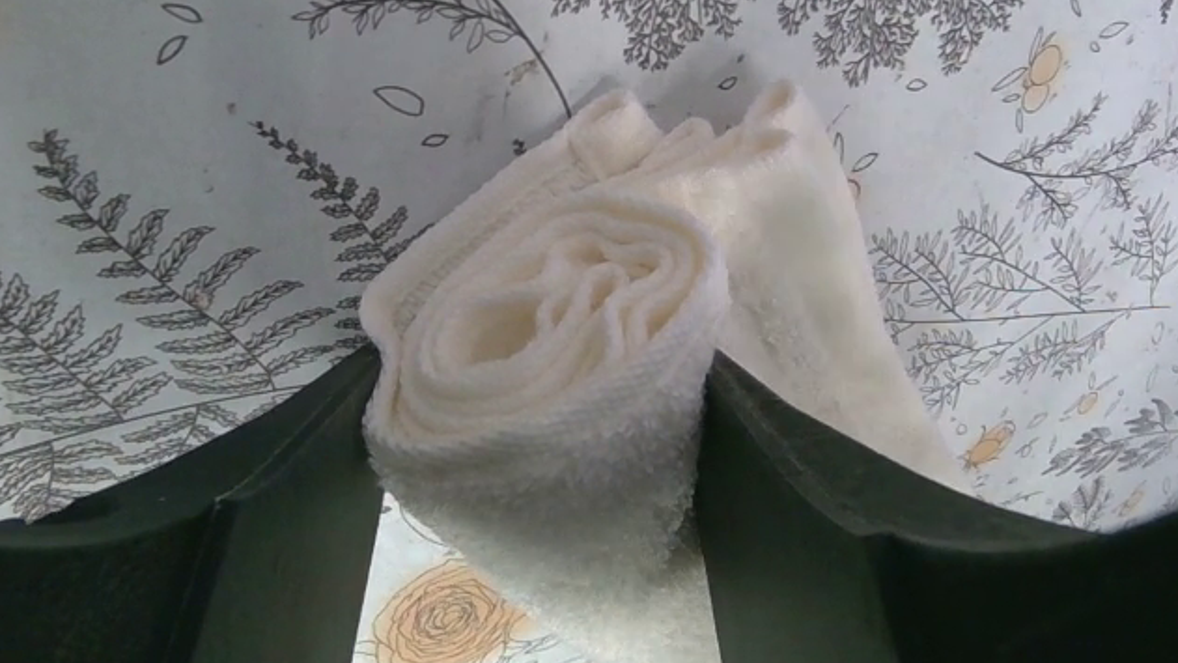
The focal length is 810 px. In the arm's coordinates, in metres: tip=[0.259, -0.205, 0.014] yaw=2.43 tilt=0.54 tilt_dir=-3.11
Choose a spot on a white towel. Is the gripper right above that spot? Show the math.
White towel: at (650, 247)
Where the gripper would land: (538, 359)
Offset right in the picture ≈ 0.012 m
Offset up in the picture ≈ 0.030 m
Picture right, in the arm's axes = (cos(yaw), sin(yaw)) = (cos(2.43), sin(2.43)) = (-0.757, 0.653)
Picture up, in the arm's axes = (-sin(yaw), cos(yaw)) = (-0.653, -0.757)
Move = offset right × picture right + offset up × picture up = 0.012 × (-0.757, 0.653) + 0.030 × (-0.653, -0.757) = (-0.029, -0.015) m
Target = tip + move = (0.259, -0.205) + (-0.029, -0.015) = (0.230, -0.220) m
Distance to move = √((-0.029)² + (-0.015)²) = 0.033 m
Lined up (within 0.02 m)? 0.033 ≥ 0.02, so no
